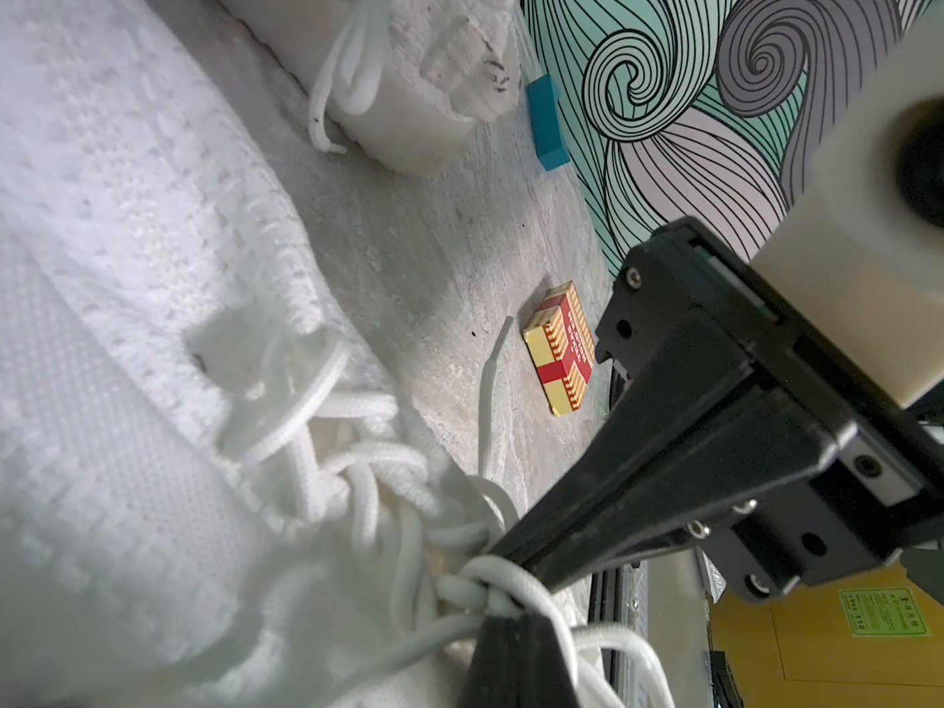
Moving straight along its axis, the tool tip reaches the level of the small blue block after 430 mm.
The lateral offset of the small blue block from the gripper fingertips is 28 mm to the right.
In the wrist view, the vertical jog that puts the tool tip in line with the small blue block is 106 mm up.
